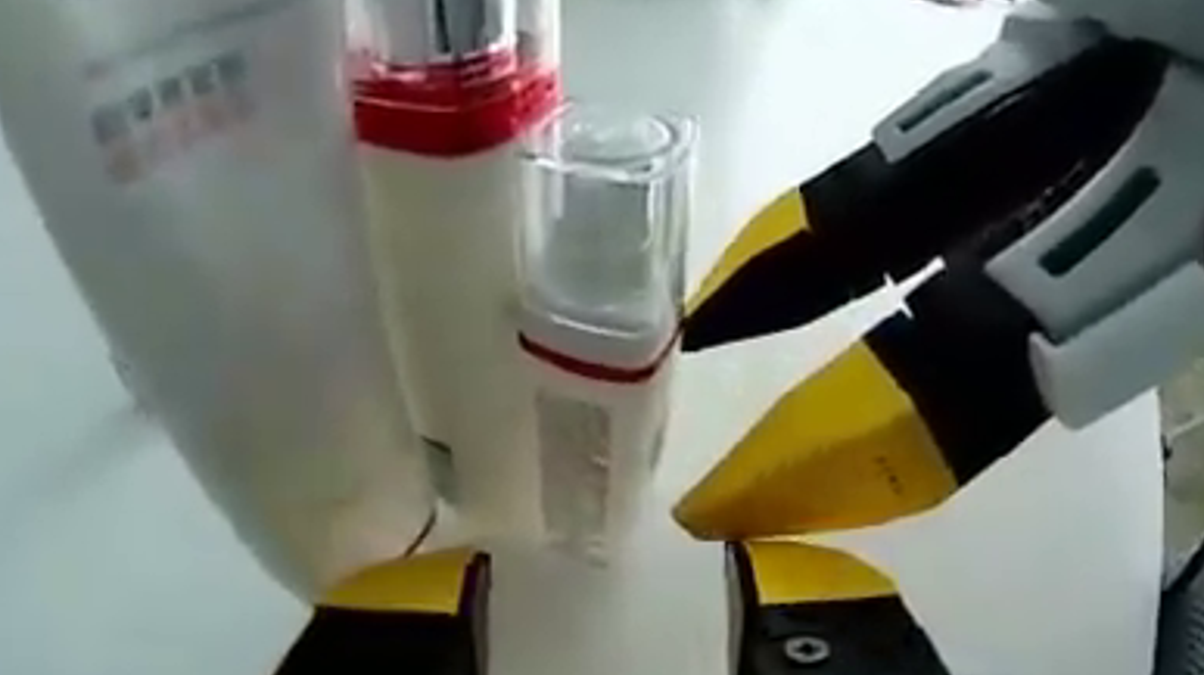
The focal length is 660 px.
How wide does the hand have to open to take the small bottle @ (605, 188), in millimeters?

30 mm

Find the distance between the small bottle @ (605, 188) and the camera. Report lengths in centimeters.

10.8 cm

